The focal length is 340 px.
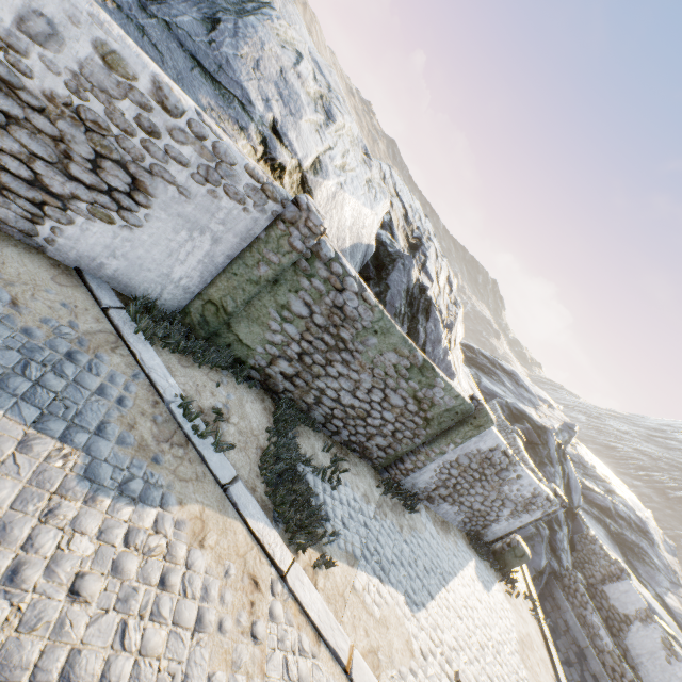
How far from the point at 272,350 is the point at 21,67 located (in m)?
4.77

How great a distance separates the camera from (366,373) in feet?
23.8

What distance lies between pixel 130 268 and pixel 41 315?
4.80 ft

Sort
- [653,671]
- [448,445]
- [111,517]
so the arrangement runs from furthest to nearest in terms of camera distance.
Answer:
1. [653,671]
2. [448,445]
3. [111,517]

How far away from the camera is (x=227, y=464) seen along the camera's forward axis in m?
5.04

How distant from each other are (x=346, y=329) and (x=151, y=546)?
4.39 m

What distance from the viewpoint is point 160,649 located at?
10.2 ft

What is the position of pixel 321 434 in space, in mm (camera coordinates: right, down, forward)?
(-458, 2164, 7914)

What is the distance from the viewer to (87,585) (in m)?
2.99

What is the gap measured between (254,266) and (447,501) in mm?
8910

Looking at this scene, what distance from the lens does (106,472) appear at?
369cm

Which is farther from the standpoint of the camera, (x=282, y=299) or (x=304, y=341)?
(x=304, y=341)

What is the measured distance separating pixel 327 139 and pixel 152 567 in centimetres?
799

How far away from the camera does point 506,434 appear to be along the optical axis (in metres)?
17.3

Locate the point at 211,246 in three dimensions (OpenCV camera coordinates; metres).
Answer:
(-2.07, -1.51, 5.46)

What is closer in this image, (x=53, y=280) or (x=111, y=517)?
(x=111, y=517)

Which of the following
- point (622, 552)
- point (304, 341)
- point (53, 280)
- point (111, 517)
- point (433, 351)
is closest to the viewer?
point (111, 517)

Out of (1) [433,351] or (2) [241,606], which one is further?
(1) [433,351]

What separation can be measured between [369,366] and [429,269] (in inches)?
364

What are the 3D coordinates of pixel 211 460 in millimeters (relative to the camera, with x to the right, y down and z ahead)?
(-1836, 1700, 4836)

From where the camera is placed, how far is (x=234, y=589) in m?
4.01

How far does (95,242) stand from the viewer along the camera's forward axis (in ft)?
16.2

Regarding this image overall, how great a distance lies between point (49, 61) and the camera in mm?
3619
